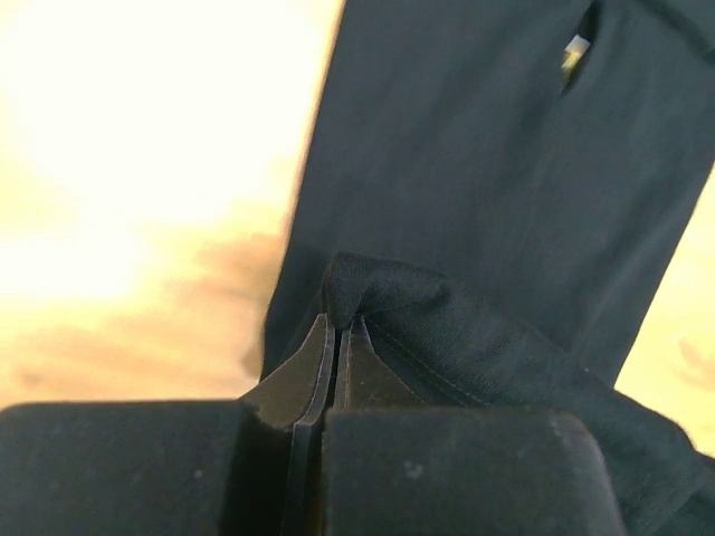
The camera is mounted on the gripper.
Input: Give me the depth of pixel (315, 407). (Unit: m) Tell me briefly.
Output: From the lens, pixel (315, 407) is about 0.078 m away.
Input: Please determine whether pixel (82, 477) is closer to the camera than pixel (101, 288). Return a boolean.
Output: True
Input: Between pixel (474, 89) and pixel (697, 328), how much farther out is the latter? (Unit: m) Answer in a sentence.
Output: The additional distance from the camera to pixel (697, 328), beyond pixel (474, 89), is 0.075 m.
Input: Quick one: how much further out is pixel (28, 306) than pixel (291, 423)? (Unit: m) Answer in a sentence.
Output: The distance from the camera to pixel (28, 306) exceeds that to pixel (291, 423) by 0.133 m.
